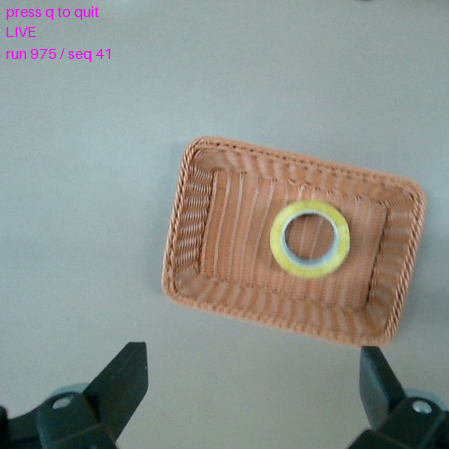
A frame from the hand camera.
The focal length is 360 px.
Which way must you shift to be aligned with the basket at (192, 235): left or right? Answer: left
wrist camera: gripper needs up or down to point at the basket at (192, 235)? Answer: Should be up.
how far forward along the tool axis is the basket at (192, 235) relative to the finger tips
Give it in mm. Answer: The basket at (192, 235): 389 millimeters.
